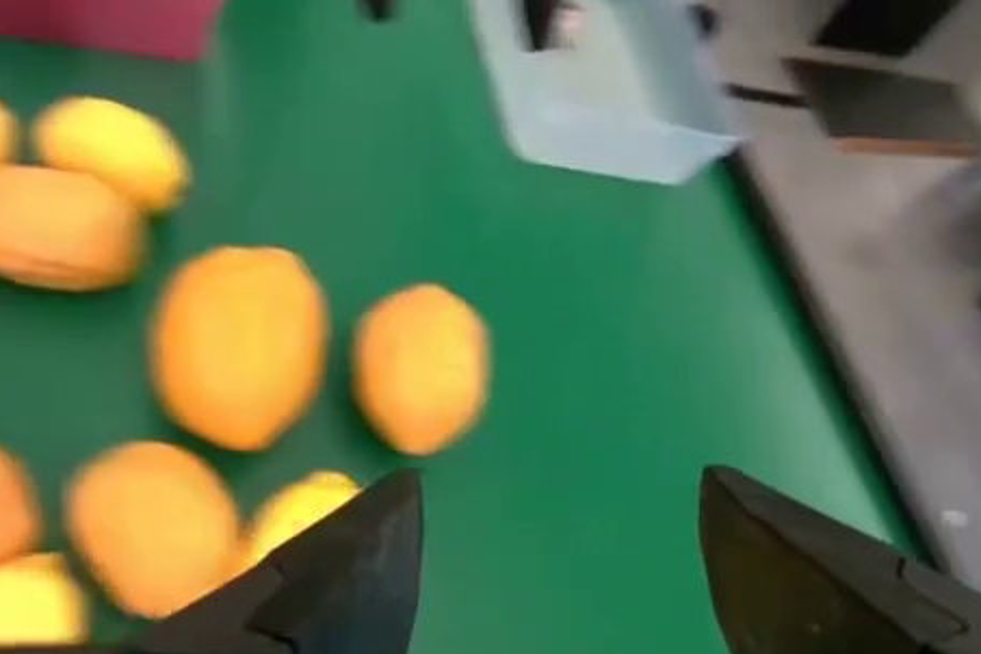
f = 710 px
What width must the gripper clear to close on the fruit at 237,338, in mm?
Maybe 79 mm.
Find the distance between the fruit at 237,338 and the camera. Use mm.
Looks like 316 mm.
